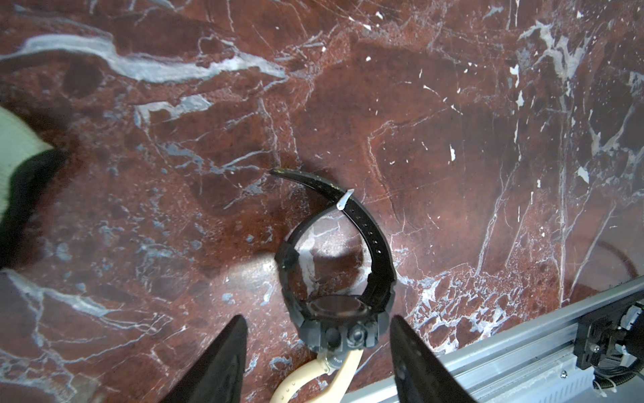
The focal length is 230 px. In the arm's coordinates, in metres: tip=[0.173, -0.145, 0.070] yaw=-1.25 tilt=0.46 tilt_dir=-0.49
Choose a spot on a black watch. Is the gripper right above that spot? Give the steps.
Black watch: pixel (336, 325)
Spot straight below the gripper: (290, 266)
Offset right in the image ≈ 0.015 m
Offset up in the image ≈ -0.013 m
Image right, in the arm's axes = (cos(yaw), sin(yaw)) = (cos(-1.25), sin(-1.25)) = (0.315, -0.949)
Image up, in the arm's axes = (-sin(yaw), cos(yaw)) = (0.949, 0.315)
Move = offset right × image right + offset up × image up = 0.015 × (0.315, -0.949) + (-0.013) × (0.949, 0.315) = (-0.008, -0.018) m
Target = tip + move = (0.173, -0.145) + (-0.008, -0.018) = (0.165, -0.163) m
Distance to move = √((-0.008)² + (-0.018)²) = 0.01970 m
Lined up (within 0.02 m)? 0.01970 < 0.02, so yes
